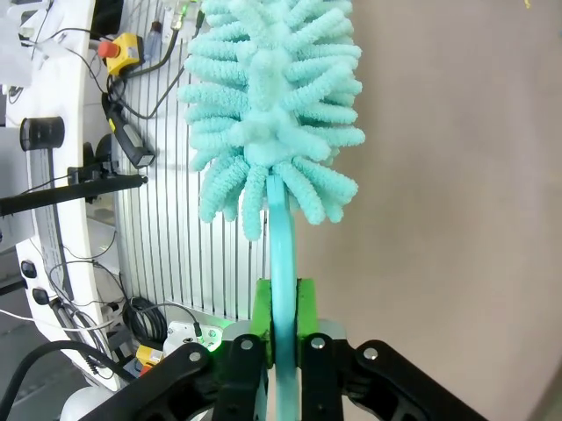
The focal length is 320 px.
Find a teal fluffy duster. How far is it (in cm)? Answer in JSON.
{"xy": [274, 61], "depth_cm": 10.0}
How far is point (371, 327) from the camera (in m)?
0.385
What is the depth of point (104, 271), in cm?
73.2
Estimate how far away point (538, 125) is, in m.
0.258
